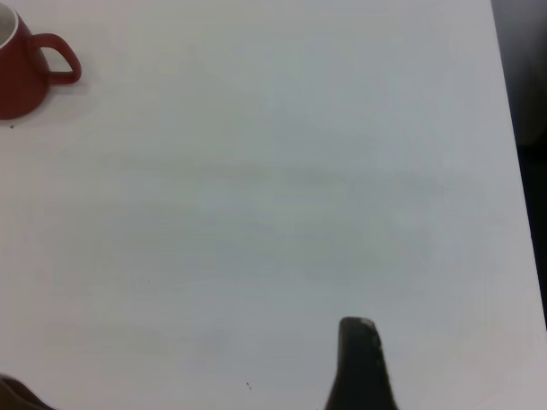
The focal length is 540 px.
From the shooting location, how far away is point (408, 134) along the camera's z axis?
0.571 meters

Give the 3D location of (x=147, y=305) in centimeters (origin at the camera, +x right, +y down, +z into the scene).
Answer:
(-11.0, 8.8, 47.9)

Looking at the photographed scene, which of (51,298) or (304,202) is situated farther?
(304,202)

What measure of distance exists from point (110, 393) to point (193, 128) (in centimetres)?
26.7

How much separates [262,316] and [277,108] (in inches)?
8.95

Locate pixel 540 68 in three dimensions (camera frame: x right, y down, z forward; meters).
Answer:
(0.430, -0.220, 0.893)

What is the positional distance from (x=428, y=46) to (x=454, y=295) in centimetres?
29.6

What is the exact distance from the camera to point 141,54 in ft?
2.009

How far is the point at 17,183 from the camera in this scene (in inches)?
20.94

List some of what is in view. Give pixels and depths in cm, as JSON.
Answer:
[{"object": "red cup", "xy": [13, 72], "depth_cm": 51.6}]

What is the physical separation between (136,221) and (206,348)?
0.140m

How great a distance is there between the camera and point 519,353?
1.533ft

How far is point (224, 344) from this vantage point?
1.524ft

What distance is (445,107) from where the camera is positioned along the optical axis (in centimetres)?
58.7

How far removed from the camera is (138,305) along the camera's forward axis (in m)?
0.478

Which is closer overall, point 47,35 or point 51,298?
point 51,298

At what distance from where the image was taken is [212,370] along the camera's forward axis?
1.489 ft

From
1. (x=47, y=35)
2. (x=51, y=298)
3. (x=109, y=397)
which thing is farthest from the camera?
(x=47, y=35)
